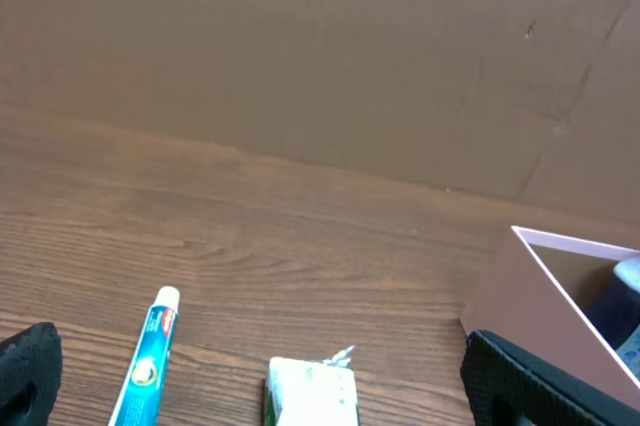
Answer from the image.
Query: If the gripper were to line up with the bottle seen at 627,313, would it shift left or right?
Result: right
Query: How far to the left or right of where the gripper is pointing is the toothpaste tube seen at 141,388, in centimetres?
Result: left: 7.3
Query: Along the approach vector, what's the offset from the TCP to the toothpaste tube seen at 141,388, in centimetres? Leave out the unit.
Result: 9.9
